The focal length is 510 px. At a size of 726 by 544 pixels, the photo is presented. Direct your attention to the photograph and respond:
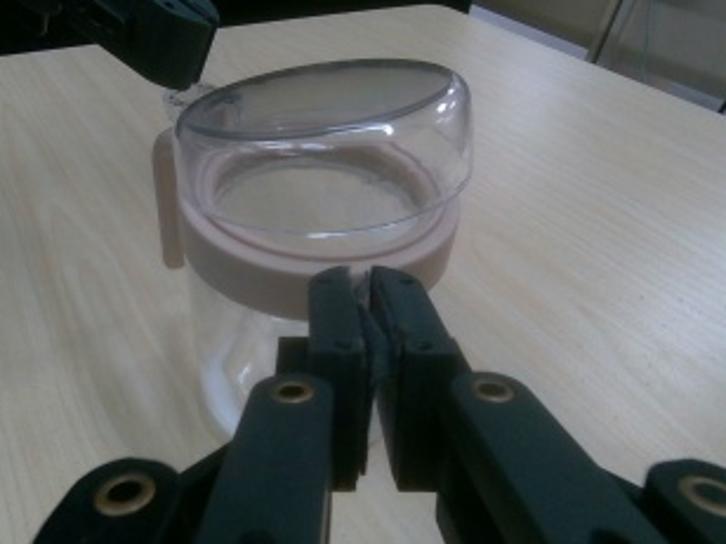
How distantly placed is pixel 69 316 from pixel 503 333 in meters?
0.194

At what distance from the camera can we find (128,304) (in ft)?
0.727

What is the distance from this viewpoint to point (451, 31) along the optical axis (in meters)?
0.571

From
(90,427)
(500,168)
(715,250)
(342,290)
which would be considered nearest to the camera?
(342,290)

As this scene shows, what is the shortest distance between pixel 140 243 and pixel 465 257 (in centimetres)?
17.0

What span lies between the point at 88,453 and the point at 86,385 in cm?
3.0

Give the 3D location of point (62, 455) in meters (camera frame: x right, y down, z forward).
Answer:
(-0.103, 0.063, 0.166)

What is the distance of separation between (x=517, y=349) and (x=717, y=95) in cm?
159.3

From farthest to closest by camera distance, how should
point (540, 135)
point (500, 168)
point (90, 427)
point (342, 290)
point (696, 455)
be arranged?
point (540, 135) → point (500, 168) → point (696, 455) → point (90, 427) → point (342, 290)

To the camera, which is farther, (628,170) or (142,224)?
(628,170)

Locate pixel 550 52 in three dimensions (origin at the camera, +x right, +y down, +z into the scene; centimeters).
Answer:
(19.3, -22.9, 55.4)

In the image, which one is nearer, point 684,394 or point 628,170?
point 684,394

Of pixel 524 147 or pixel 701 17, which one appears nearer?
pixel 524 147

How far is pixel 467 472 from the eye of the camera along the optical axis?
0.062 m

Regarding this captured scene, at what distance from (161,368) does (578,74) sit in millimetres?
484

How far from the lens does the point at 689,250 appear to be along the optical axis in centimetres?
31.1

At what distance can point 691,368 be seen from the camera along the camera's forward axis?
24.1 centimetres

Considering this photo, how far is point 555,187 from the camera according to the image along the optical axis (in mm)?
347

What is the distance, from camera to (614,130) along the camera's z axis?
1.401ft

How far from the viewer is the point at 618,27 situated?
156.6cm

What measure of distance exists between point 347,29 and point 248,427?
1.805 ft

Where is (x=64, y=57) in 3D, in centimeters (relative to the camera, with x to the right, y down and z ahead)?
(-25.1, -18.1, 40.6)

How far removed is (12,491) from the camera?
155mm
